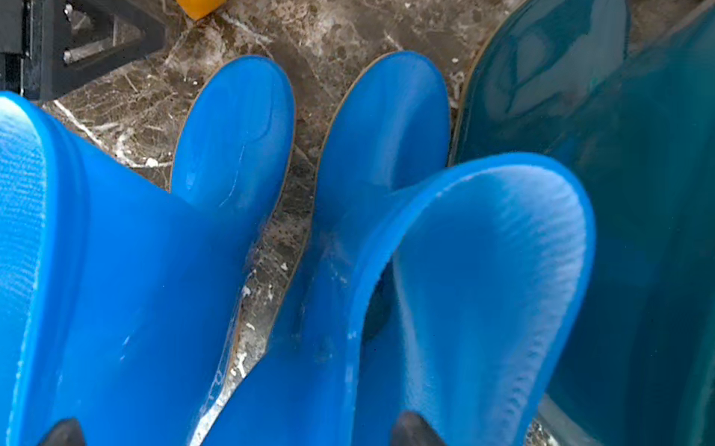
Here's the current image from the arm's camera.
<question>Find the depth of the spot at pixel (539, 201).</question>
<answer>11.0 cm</answer>
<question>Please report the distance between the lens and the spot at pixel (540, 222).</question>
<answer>11.2 cm</answer>
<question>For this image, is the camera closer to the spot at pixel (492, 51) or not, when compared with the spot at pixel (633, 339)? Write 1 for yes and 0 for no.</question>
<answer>0</answer>
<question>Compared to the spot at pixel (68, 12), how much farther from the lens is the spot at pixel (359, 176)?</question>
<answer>11.0 cm</answer>
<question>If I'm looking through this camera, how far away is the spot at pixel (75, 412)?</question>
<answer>12.3 cm</answer>
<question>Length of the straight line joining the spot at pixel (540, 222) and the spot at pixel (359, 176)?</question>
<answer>22.5 cm</answer>
